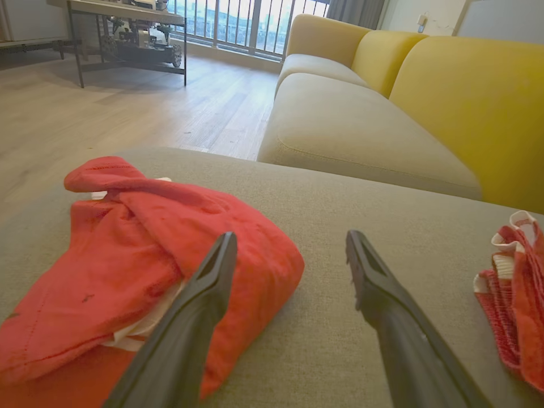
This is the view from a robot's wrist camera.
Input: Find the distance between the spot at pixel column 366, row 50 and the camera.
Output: 7.1 ft
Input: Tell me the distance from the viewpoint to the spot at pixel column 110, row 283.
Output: 0.6 ft
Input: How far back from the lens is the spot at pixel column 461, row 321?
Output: 0.7 ft
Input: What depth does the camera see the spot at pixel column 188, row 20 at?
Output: 11.4 ft
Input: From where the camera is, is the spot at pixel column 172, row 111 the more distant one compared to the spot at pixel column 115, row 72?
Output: no
